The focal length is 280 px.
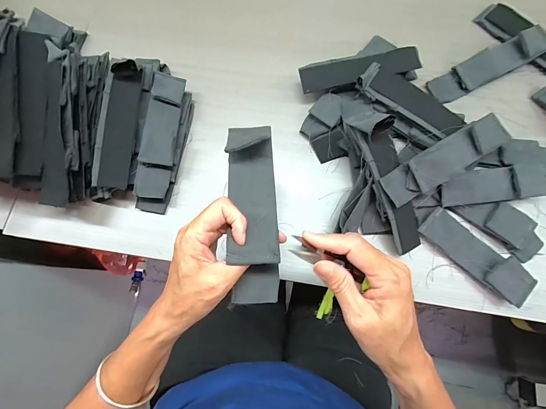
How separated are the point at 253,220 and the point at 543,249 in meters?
0.422

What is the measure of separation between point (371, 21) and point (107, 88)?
1.707ft

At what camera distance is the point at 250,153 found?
0.293 m

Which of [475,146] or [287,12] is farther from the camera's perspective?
[287,12]

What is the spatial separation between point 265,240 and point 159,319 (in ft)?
0.365

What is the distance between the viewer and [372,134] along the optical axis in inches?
13.71

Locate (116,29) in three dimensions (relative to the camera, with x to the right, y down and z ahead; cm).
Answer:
(-28.9, -32.2, 51.8)

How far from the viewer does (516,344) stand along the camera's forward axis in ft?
3.200

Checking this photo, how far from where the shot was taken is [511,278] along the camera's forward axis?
367 millimetres

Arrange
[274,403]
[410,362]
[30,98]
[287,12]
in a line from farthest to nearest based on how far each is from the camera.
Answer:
[287,12] > [30,98] > [274,403] > [410,362]

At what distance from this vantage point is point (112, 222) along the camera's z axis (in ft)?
1.401

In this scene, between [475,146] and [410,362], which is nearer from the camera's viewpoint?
[410,362]

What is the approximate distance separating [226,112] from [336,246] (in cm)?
32.8

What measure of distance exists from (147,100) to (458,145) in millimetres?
450

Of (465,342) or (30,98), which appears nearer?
(30,98)

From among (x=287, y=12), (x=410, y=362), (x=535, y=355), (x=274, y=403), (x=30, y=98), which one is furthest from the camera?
(x=535, y=355)

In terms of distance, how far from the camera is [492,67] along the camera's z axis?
17.43 inches

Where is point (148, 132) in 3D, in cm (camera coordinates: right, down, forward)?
(-17.7, -10.2, 40.1)

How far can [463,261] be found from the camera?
37.6cm

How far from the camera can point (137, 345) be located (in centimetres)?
23.8

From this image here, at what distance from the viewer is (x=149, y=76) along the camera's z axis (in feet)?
1.432

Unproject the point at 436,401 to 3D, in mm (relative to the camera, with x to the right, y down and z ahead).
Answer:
(129, 156, 222)

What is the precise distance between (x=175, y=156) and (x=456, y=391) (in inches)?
48.36
